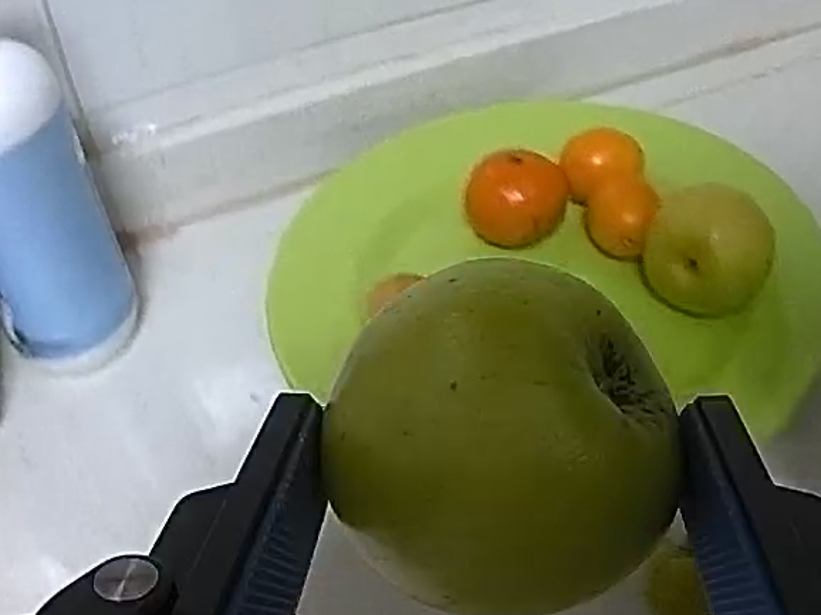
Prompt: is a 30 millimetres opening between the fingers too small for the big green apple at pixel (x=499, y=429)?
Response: Yes.

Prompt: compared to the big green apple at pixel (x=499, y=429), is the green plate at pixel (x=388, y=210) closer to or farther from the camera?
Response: Farther.

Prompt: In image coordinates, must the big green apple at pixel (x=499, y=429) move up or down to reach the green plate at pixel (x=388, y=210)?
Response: Up.

